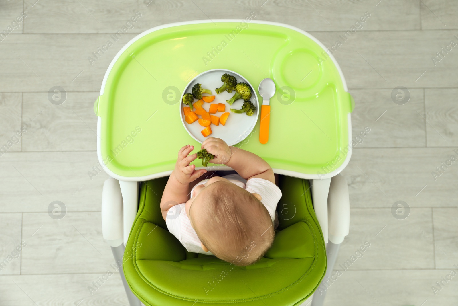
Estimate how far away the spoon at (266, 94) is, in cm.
79.0
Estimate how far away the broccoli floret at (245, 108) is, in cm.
77.1
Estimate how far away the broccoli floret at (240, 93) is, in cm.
76.4
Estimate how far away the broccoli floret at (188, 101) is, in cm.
75.7
